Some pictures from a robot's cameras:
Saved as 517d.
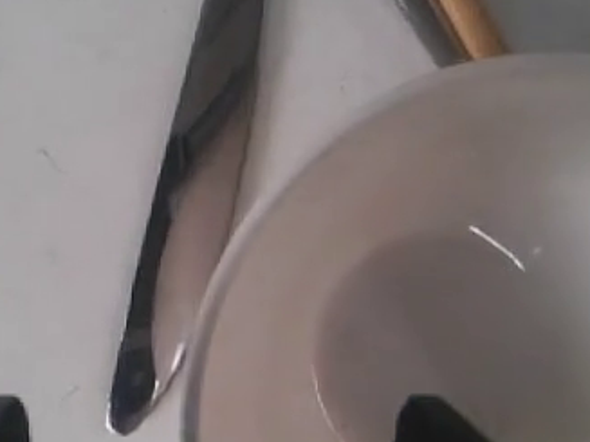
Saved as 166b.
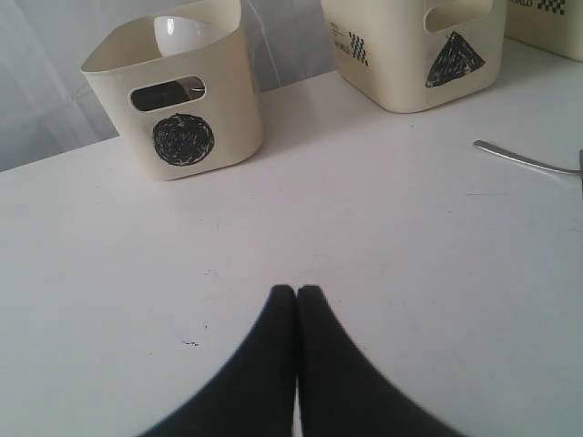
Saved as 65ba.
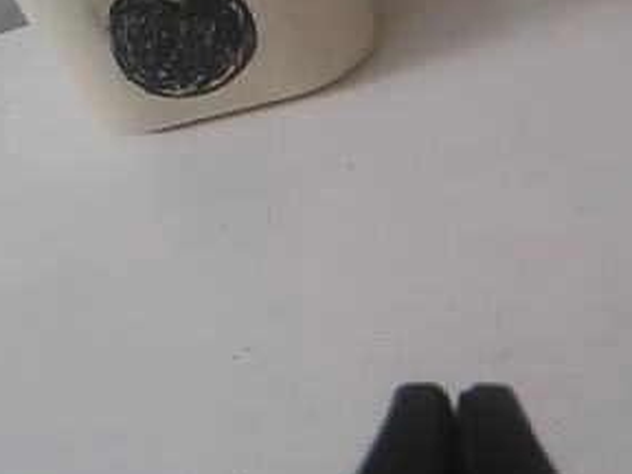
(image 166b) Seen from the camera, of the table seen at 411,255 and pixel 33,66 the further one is pixel 33,66.
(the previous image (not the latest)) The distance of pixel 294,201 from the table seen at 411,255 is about 13.7 centimetres.
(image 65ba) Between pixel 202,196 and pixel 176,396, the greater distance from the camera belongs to pixel 202,196.
